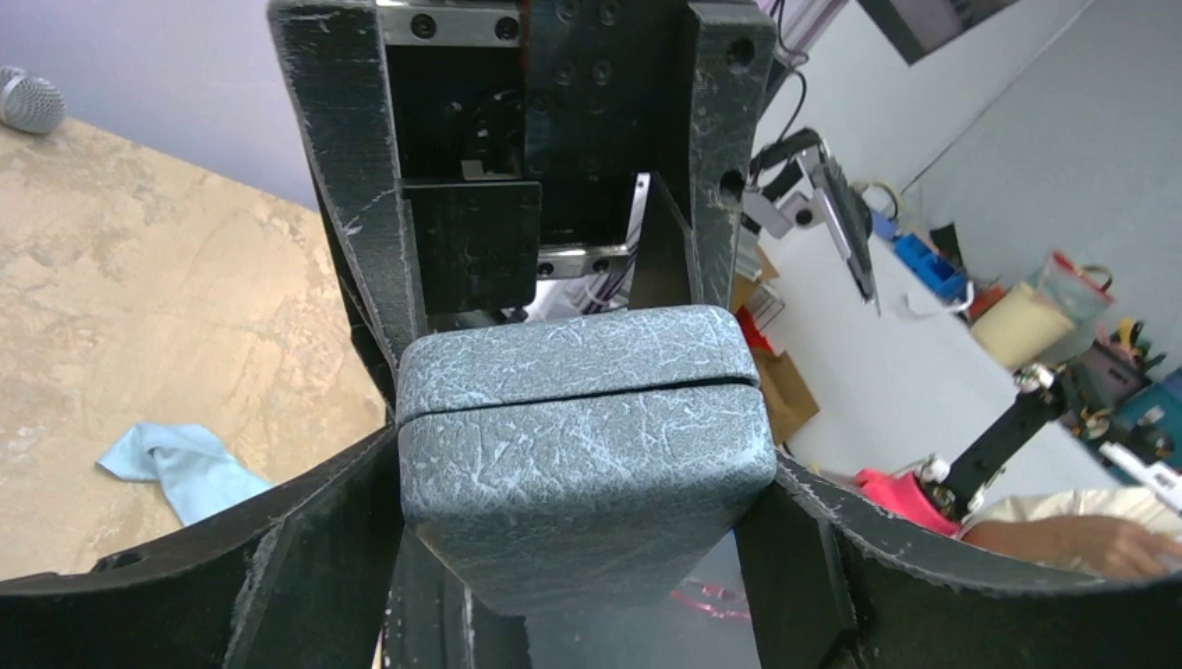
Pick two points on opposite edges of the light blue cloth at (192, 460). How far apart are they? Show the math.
Actual span ≈ 5.0 cm
Endpoints: (167, 497), (212, 433)
Span in the image = √((212 − 167)² + (497 − 433)²) = 78 px
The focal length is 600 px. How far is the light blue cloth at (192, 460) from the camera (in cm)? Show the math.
Distance = focal length × actual span ÷ span in the image = 600 × 5.0 ÷ 78 = 38.5 cm
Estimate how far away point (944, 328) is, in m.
2.371
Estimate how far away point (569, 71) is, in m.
0.154
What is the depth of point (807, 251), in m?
3.037
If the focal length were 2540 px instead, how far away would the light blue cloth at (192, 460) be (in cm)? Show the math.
Distance = focal length × actual span ÷ span in the image = 2540 × 5.0 ÷ 78 = 162.8 cm
